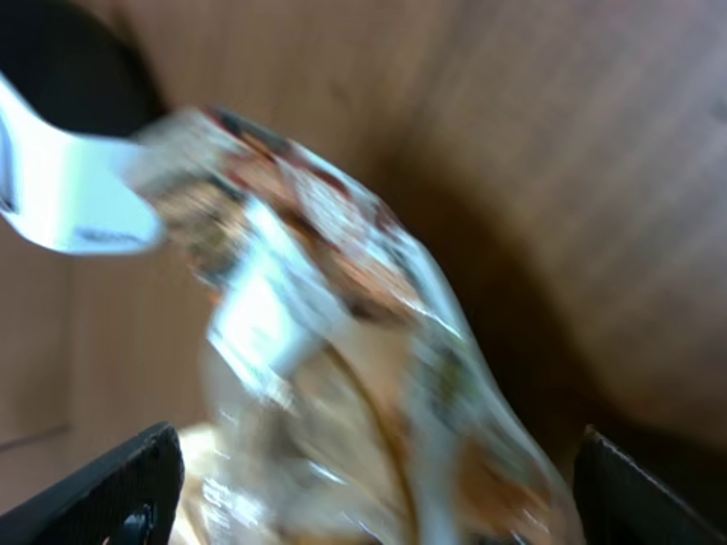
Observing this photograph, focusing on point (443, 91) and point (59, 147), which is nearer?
point (443, 91)

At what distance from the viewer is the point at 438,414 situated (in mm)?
97

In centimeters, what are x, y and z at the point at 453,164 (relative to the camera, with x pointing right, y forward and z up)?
(2.1, 11.5, 2.5)

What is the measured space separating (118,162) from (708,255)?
0.732 ft

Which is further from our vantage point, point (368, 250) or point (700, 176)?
point (368, 250)

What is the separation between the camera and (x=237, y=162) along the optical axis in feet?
0.386

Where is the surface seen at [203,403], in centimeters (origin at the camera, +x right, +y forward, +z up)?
(-8.8, 27.3, -7.2)

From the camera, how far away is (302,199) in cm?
11.0

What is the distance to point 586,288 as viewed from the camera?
9.6cm

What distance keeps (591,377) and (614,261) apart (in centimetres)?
2.5

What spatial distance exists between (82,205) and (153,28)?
89 millimetres

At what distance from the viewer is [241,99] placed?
18.1cm

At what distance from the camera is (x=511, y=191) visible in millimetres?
105

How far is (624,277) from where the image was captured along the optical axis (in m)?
0.090

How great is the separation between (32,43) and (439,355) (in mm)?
242

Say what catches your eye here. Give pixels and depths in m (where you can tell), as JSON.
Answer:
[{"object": "scanner", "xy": [2, 152], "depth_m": 0.214}, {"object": "blurred bag", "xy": [335, 348]}]

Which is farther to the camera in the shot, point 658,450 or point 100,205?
point 100,205

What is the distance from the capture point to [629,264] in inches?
3.50
